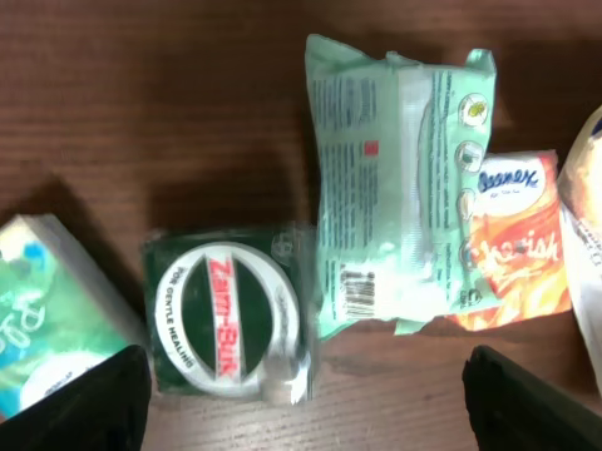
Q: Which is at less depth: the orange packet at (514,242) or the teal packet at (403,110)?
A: The teal packet is closer.
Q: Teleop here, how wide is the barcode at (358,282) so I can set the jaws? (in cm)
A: Around 1.2 cm, I'd say.
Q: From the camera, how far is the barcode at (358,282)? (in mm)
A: About 157 mm from the camera.
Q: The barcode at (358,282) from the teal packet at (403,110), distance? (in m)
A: They're about 0.066 m apart.
